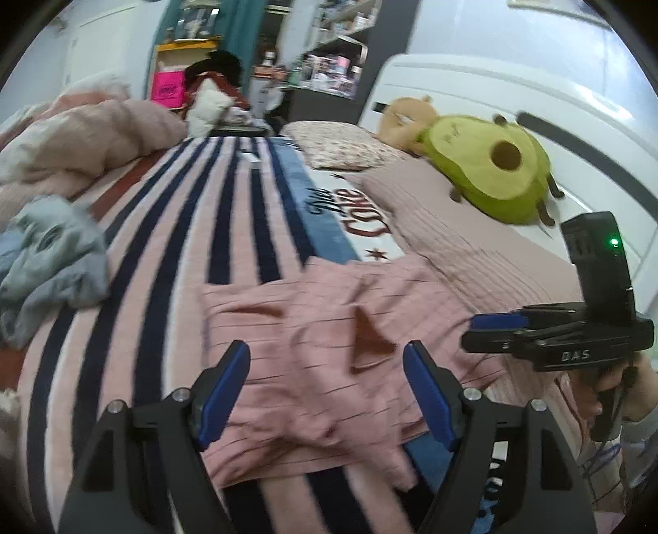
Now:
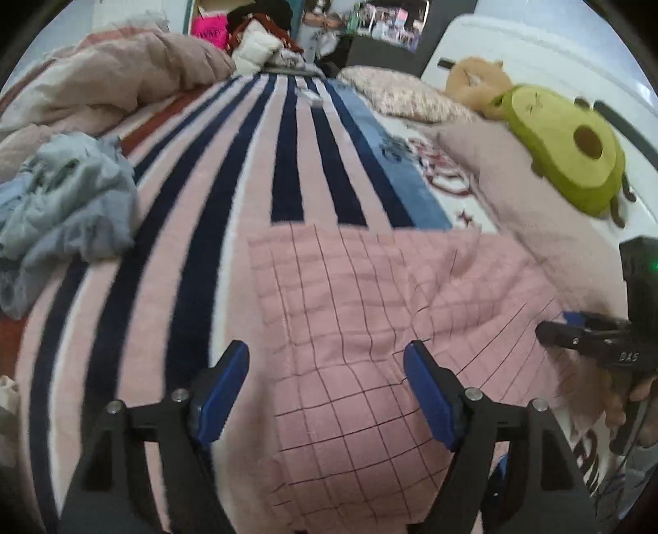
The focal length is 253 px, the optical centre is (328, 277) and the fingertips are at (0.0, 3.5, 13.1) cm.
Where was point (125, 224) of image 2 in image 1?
[102, 280]
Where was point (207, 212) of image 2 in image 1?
[162, 271]
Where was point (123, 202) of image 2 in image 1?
[99, 263]
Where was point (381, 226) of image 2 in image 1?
[294, 271]
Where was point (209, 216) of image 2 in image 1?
[163, 274]
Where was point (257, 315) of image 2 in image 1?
[198, 345]
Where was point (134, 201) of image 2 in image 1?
[107, 262]
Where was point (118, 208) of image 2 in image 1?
[96, 268]
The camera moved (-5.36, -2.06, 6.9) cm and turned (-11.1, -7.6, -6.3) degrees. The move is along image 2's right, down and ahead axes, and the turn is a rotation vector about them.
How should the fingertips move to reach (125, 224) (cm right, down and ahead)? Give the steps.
Same point in image 1: (102, 280)
Lens distortion: too large to triangulate
Estimated depth ≈ 16.6 cm
Right of the camera ≈ -17.9 cm
Down from the camera ≈ -4.7 cm
From the fingertips = (right, down, depth) − fingertips = (-17.9, -4.7, 16.6) − (0.0, 3.5, 13.1) = (-17.9, -8.2, 3.5) cm
Is that point where the fingertips would close? no
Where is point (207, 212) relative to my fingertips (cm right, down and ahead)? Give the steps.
Same point in image 1: (162, 271)
Lens distortion: too large to triangulate
Estimated depth ≈ 22.7 cm
Right of the camera ≈ -12.1 cm
Down from the camera ≈ -6.4 cm
From the fingertips = (right, down, depth) − fingertips = (-12.1, -6.4, 22.7) − (0.0, 3.5, 13.1) = (-12.1, -9.9, 9.6) cm
Is that point where the fingertips would close? no
